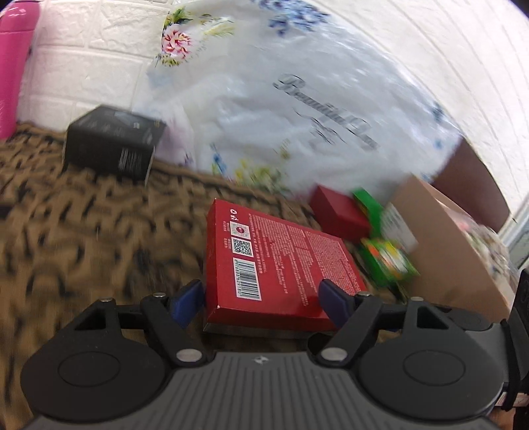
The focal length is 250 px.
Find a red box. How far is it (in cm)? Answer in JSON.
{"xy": [339, 215], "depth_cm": 29.4}
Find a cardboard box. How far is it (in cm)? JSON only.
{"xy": [454, 277], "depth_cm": 22.1}
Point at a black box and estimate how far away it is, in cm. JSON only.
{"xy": [112, 141], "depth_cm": 19.6}
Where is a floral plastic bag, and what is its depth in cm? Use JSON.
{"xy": [291, 103], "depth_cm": 28.9}
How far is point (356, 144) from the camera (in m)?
0.332
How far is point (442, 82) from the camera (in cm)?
28.6
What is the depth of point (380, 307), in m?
0.085
